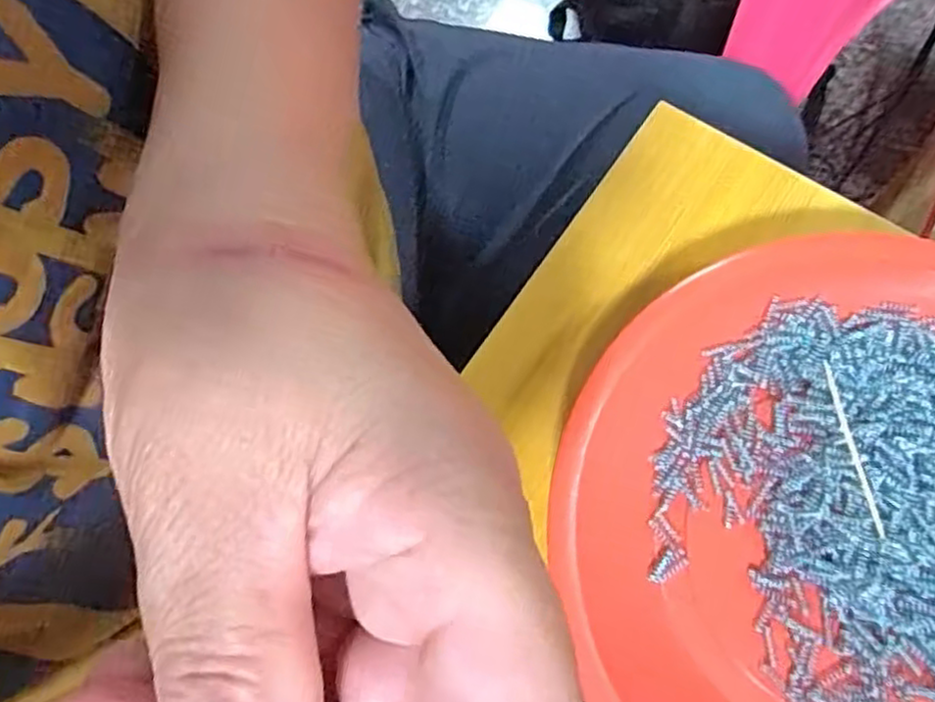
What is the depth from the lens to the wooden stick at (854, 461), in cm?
22.9
